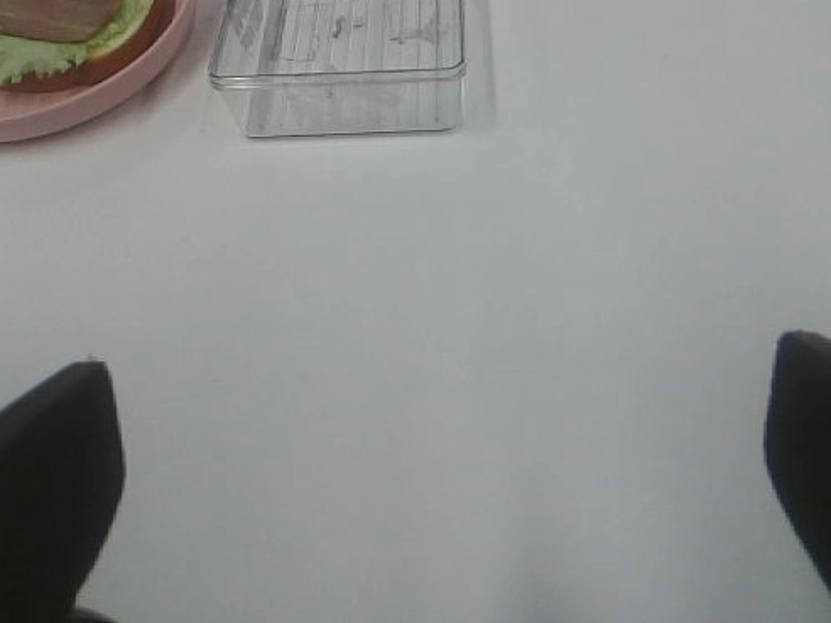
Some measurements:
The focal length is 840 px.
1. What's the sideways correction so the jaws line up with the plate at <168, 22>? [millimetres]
149 millimetres to the left, roughly.
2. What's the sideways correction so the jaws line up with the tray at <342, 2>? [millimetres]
46 millimetres to the left, roughly.
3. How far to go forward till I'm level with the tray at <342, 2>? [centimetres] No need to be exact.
Approx. 44 centimetres.
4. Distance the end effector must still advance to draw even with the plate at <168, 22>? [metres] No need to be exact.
Close to 0.42 metres.
